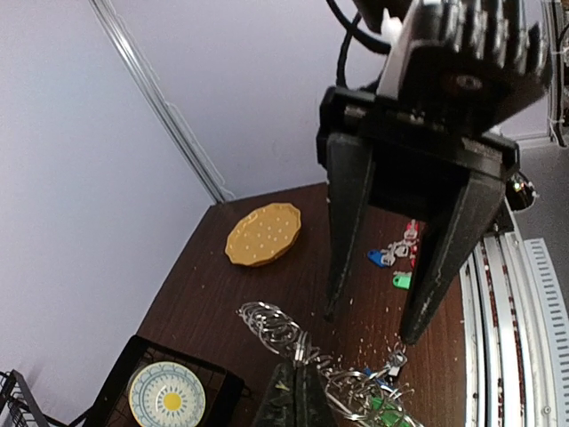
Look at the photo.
which nearer the spot at (101, 334) vs the spot at (180, 132):
The spot at (101, 334).
which nearer the spot at (236, 391) vs the spot at (415, 242):
The spot at (236, 391).
which nearer the spot at (348, 144) vs the spot at (380, 284):
The spot at (348, 144).
the spot at (517, 412) depth value:
239 millimeters.
d(the spot at (415, 242), the spot at (517, 412)):
335 millimeters.
true distance the spot at (236, 391) to the spot at (101, 334):
393 millimeters.
